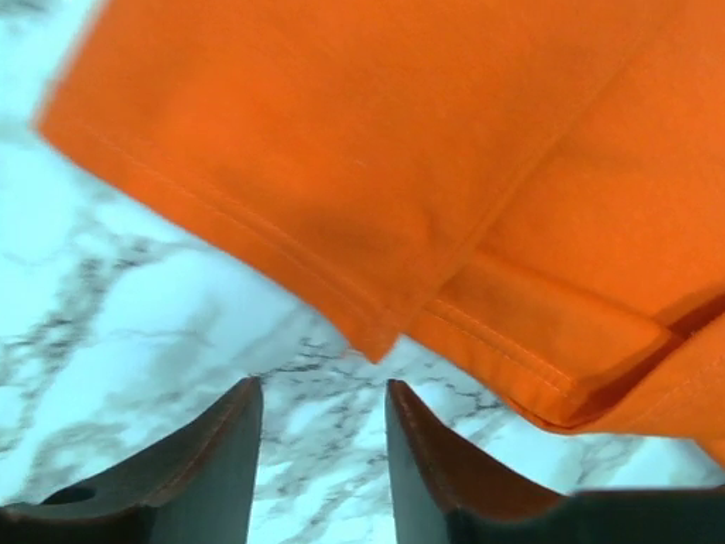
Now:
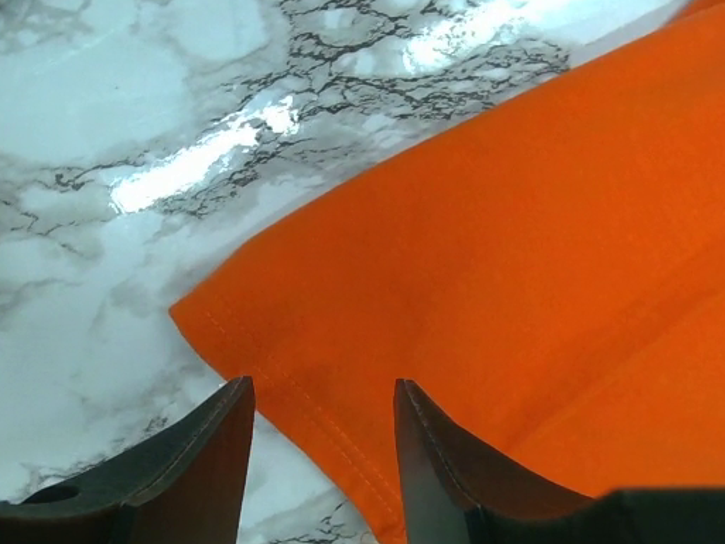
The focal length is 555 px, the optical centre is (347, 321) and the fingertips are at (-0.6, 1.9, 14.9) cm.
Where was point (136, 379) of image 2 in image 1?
[53, 223]
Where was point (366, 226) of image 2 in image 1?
out of view
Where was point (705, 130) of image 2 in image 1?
out of view
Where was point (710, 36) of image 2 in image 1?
out of view
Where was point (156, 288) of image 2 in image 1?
[28, 112]
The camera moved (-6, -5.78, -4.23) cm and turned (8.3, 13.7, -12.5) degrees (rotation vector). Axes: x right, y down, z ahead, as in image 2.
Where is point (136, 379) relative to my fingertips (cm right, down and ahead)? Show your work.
In image 1: (53, 223)
Lens distortion: small
Corrected for the turn = (53, 223) rotated by (-8.3, -13.7, 12.5) degrees = (-108, 209)
Disparity in x = -108 - 136 = -244 px
Pixels from centre = -108 - 347 = -455 px
Depth = (focal length * move right - pixels from centre * move ahead) / disparity = (555 * (-6) - (-455) * (-4.23)) / (-244) = (-3330 - 1924.65) / (-244) = -5254.65 / (-244) = 21.5 cm
Right of the camera = (x - centre x) * depth / focal length = (136 - 347) * 21.5 / 555 = -8.2 cm
Down from the camera = (y - centre y) * depth / focal length = (379 - 321) * 21.5 / 555 = 2.2 cm
Offset = (right, down, depth) - fingertips = (-8.2, 2.2, 21.5) - (-0.6, 1.9, 14.9) = (-7.6, 0.3, 6.6) cm
If I closed now, would that point be between the fingertips? no
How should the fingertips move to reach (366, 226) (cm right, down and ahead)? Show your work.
In image 1: out of view, so can't triangulate
Estimated depth: about 20.1 cm
Right of the camera = (x - centre x) * depth / focal length = (366 - 347) * 20.1 / 555 = 0.7 cm
Down from the camera = (y - centre y) * depth / focal length = (226 - 321) * 20.1 / 555 = -3.4 cm
Offset = (right, down, depth) - fingertips = (0.7, -3.4, 20.1) - (-0.6, 1.9, 14.9) = (1.3, -5.3, 5.2) cm
If I closed now, would that point be between the fingertips? no
